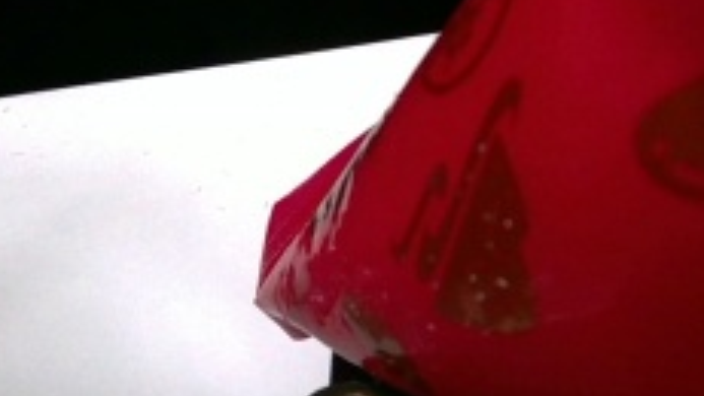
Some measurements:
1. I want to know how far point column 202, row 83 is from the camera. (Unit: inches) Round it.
16 in, roughly.
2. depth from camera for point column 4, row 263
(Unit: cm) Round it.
Somewhere near 25 cm.
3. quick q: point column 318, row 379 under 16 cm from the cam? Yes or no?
no
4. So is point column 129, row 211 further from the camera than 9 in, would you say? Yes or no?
yes
